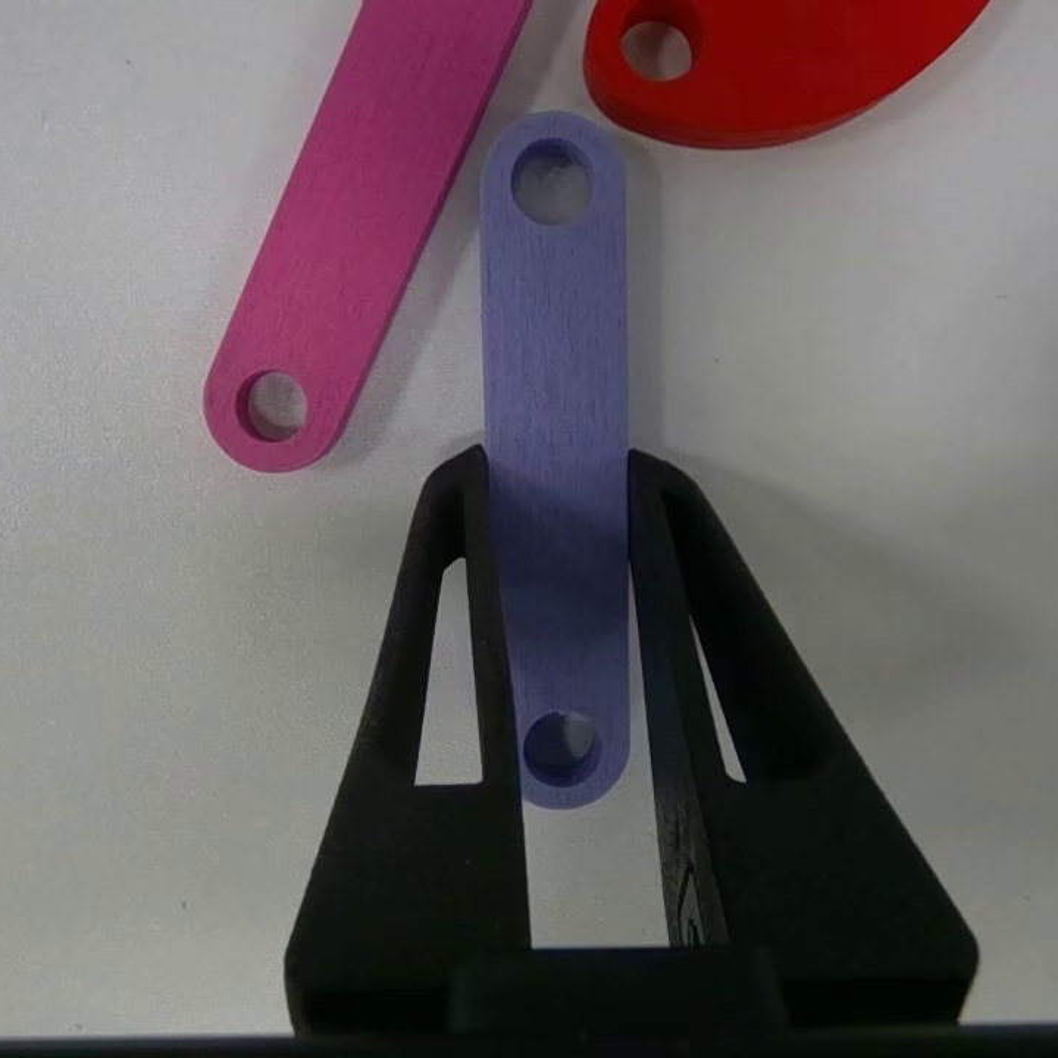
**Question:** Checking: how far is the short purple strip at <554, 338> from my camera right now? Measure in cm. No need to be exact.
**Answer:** 11 centimeters

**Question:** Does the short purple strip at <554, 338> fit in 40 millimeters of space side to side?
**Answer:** Yes

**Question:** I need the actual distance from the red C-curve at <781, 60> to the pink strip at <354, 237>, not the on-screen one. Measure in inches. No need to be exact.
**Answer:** 2 inches

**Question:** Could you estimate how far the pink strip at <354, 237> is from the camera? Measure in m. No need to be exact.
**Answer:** 0.12 meters

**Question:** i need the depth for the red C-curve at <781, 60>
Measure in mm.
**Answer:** 114 millimeters

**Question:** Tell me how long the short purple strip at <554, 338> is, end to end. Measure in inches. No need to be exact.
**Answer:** 3 inches

